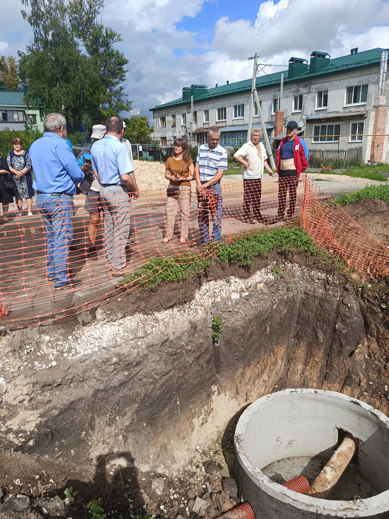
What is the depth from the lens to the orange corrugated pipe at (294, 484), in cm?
394.1
